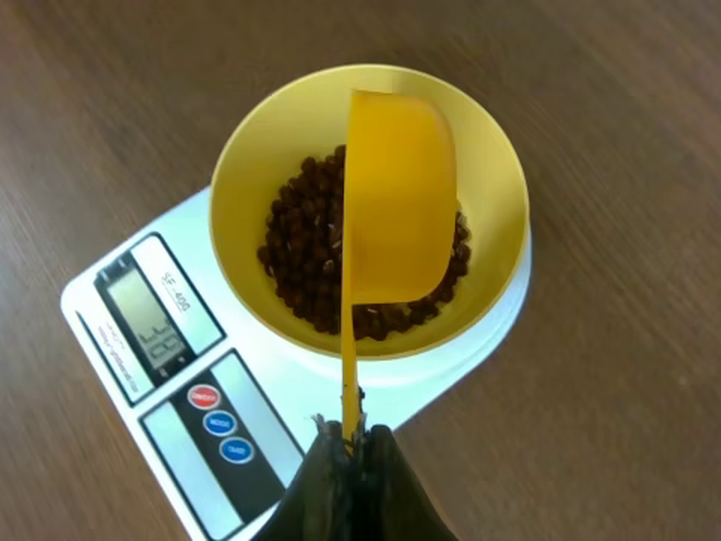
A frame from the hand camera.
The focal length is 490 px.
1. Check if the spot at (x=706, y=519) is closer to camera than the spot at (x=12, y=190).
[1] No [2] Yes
2
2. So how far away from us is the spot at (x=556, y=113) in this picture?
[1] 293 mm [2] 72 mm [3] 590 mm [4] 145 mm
1
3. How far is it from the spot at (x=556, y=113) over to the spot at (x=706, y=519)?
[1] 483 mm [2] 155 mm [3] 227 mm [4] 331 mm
3
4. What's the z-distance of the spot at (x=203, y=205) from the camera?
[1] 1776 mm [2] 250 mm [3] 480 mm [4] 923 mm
2
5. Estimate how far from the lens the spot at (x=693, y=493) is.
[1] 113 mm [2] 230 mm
2
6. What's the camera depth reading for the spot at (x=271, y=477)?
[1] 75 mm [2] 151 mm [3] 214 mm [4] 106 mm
3
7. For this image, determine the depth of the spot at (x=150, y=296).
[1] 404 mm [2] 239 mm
2
